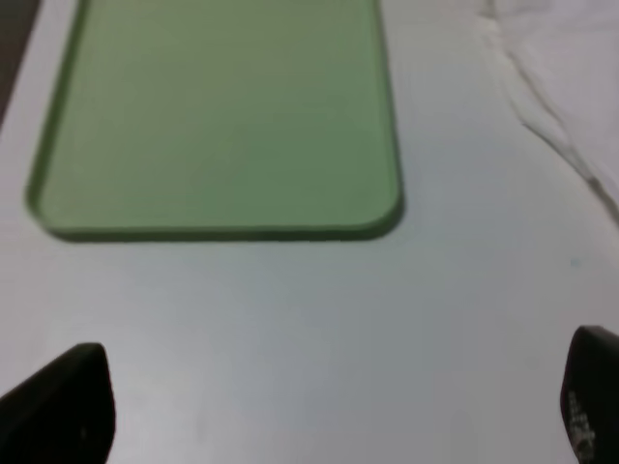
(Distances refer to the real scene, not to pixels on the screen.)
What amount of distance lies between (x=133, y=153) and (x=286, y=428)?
22.4 cm

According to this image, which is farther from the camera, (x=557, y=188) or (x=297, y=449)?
(x=557, y=188)

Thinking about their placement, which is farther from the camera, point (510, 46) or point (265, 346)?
point (510, 46)

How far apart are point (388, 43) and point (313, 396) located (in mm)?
294

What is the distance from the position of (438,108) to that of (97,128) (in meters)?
0.26

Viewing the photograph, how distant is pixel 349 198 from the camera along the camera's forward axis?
408mm

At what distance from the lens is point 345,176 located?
0.42 metres

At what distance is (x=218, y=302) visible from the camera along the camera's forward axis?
37.1cm

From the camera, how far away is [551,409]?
336 mm

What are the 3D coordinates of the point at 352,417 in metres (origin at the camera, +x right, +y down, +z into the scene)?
(0.025, 0.107, 0.336)

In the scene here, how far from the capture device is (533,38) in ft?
1.59

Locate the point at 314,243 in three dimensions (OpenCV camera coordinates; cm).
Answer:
(0.4, 0.9, 39.3)

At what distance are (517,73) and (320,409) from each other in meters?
0.30

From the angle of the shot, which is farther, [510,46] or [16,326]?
[510,46]

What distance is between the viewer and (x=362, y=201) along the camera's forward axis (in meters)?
0.41

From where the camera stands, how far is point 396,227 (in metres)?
0.40

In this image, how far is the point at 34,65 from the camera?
1.556 ft

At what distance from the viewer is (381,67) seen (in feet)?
1.54

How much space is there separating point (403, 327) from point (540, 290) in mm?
91

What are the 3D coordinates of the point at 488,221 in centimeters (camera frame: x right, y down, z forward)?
(12.1, -0.5, 39.8)

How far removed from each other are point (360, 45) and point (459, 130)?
114mm
